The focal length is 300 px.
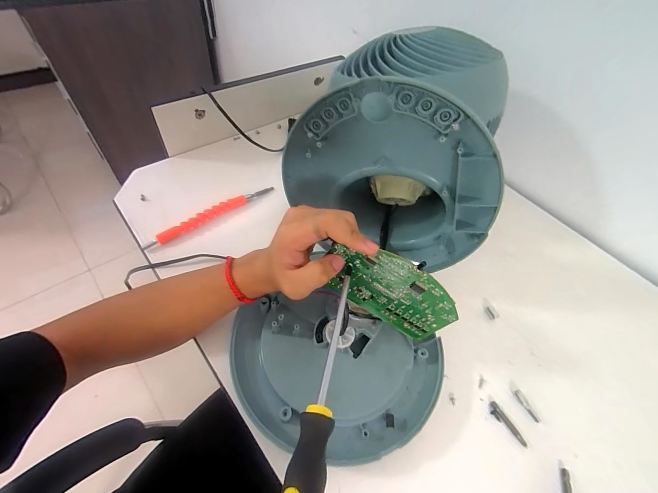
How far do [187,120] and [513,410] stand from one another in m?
0.62

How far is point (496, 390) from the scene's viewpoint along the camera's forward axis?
0.36 m

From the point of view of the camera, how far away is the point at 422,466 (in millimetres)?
305

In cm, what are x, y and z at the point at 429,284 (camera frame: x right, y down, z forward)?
(9.1, 3.4, 27.7)

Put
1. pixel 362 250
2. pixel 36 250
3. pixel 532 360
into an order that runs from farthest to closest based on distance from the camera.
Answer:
pixel 36 250 → pixel 532 360 → pixel 362 250

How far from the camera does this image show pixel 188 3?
99.3 cm

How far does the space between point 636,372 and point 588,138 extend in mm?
453

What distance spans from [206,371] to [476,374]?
0.92 meters

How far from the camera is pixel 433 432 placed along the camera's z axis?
326mm

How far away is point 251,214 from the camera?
474 millimetres

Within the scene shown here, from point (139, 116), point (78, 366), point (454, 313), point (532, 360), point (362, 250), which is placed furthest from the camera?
point (139, 116)

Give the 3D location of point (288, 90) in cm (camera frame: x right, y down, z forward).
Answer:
(-7.2, -27.9, 54.3)

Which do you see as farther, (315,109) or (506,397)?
(506,397)

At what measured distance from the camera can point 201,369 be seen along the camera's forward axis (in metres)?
1.02

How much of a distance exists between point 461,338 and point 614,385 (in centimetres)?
19.2

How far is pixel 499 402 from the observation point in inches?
13.86

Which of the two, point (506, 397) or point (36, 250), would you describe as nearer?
point (506, 397)

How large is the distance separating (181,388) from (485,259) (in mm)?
976

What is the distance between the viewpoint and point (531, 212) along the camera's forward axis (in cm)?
53.8

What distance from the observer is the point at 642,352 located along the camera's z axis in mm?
408

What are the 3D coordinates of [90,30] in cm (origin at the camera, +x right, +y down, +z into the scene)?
(-68.3, -61.9, 87.4)

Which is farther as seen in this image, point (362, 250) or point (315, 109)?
point (315, 109)

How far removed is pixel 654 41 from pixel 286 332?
0.77 m
